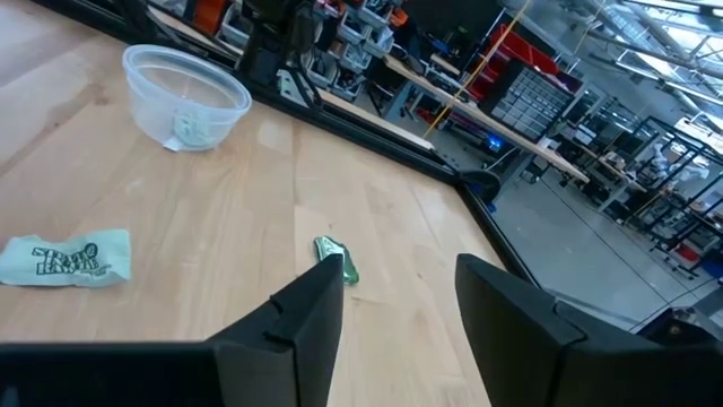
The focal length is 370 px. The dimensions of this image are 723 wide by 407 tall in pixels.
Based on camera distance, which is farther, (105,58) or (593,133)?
(593,133)

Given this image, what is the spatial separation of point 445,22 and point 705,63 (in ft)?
9.40

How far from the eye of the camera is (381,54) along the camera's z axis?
192.5 centimetres

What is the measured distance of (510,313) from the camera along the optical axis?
2.89 inches

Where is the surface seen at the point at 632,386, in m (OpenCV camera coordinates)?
(0.033, 0.023, 0.045)

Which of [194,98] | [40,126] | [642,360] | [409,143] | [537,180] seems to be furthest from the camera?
[537,180]

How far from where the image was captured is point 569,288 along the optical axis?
273.5 centimetres

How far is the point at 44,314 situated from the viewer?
0.557ft

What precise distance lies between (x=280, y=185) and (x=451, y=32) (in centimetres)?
395.1

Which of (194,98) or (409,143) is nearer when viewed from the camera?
(194,98)

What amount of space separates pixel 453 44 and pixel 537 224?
204.1 cm

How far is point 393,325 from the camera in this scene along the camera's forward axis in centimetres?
28.8

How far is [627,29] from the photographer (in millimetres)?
4122

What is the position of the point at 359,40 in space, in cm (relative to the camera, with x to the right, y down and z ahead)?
(-2.1, -84.9, 186.7)

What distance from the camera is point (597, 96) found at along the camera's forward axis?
4.39m

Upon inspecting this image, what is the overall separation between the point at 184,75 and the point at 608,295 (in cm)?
357.3

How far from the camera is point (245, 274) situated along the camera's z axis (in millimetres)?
251
